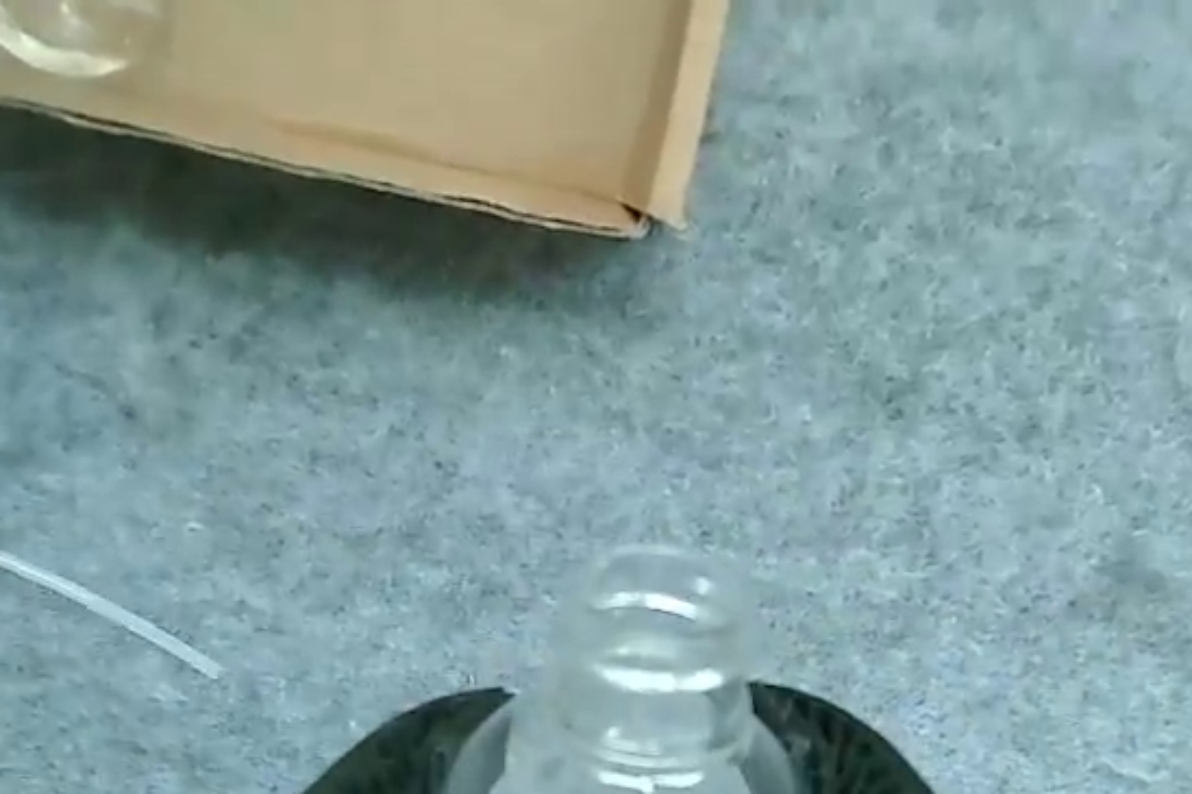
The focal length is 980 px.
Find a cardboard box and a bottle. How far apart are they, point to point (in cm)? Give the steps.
Cardboard box: at (536, 109), depth ~ 18.6 cm
Bottle: at (61, 38), depth ~ 18.3 cm
Offset across the image ~ 8.9 cm
Depth offset = 18.6 - 18.3 = 0.3 cm
Distance = sqrt(offset across the image**2 + depth offset**2) = sqrt(8.9**2 + 0.3**2) = 8.9 cm
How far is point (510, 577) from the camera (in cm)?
22.1
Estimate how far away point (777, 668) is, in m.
0.229
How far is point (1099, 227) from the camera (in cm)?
19.6
